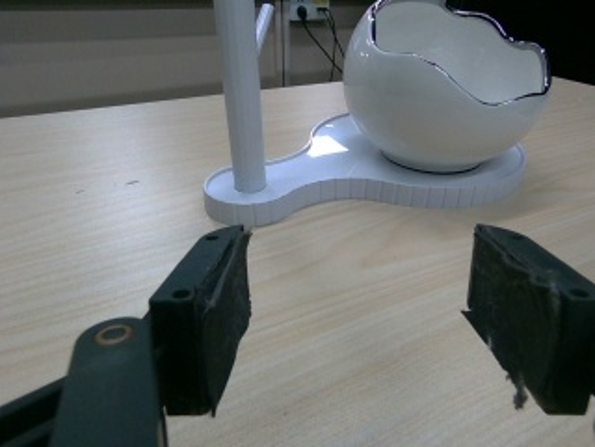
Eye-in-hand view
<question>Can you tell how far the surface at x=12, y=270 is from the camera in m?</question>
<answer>Somewhere near 0.21 m.</answer>
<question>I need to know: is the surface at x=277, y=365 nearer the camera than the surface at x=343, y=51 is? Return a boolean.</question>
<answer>True</answer>
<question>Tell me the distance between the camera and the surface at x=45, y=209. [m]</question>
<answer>The camera is 0.26 m from the surface at x=45, y=209.</answer>
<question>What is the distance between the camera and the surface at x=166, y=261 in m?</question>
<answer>About 0.21 m.</answer>
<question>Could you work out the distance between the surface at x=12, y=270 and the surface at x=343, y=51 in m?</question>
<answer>Approximately 1.58 m.</answer>
